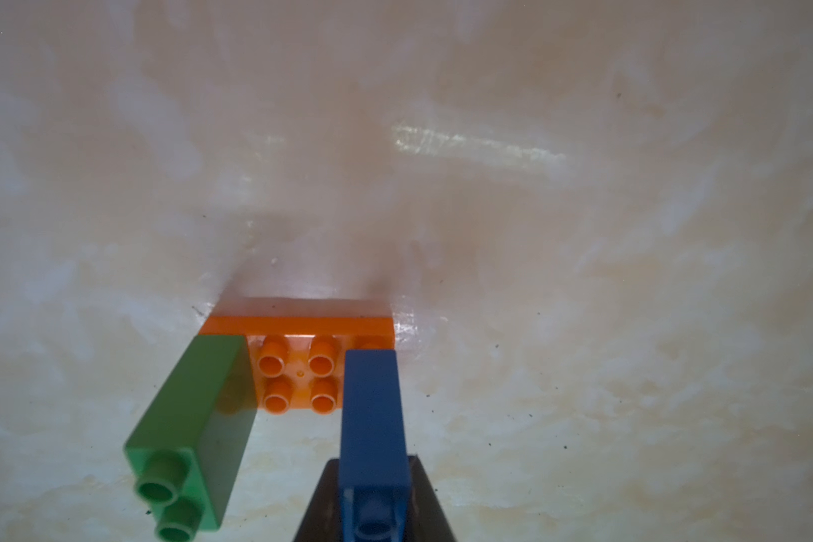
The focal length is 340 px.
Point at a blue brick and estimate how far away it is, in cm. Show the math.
Position in the image: (374, 467)
Edge pixels: (340, 458), (407, 458)
Size in pixels = 407 - 340 = 67 px
True size ≈ 1.5 cm
Distance from the camera = focal length · true size / size in pixels = 340 · 1.5 / 67 = 7.6 cm
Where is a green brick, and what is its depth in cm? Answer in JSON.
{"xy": [191, 433], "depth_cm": 7.7}
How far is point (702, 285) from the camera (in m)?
0.120
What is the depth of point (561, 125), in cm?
9.5
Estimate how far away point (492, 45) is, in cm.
8.6
